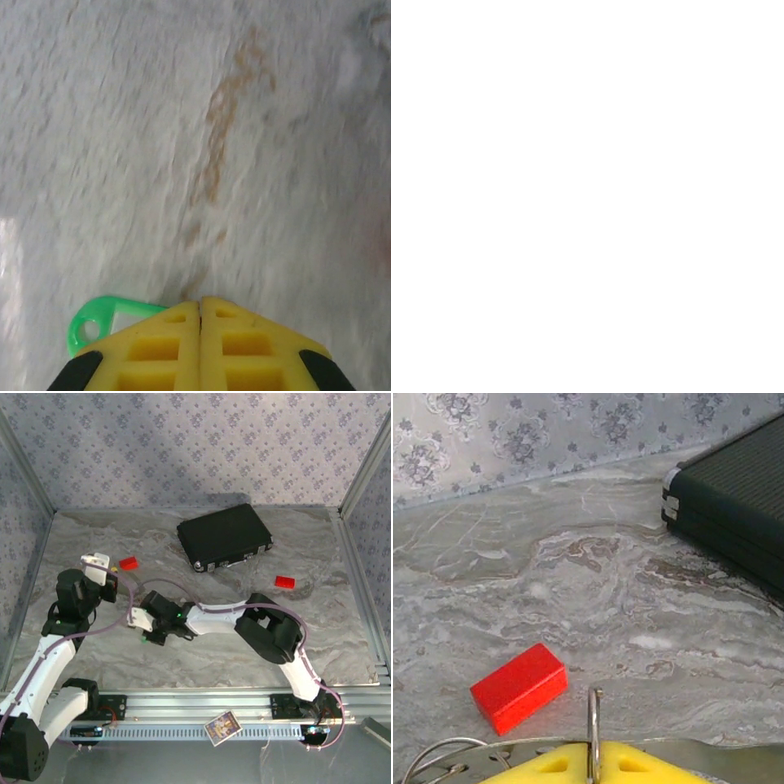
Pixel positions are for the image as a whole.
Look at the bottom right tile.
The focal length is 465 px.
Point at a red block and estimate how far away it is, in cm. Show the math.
Position in the image: (518, 687)
Edges: (481, 714), (560, 661)
Size in pixels = √((560 - 481)² + (714 - 661)²) = 95 px
Physical size ≈ 6.3 cm
Distance from the camera = focal length × physical size / size in pixels = 465 × 6.3 / 95 = 30.8 cm
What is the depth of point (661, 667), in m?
0.351
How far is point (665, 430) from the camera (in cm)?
57.1
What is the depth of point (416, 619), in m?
0.398
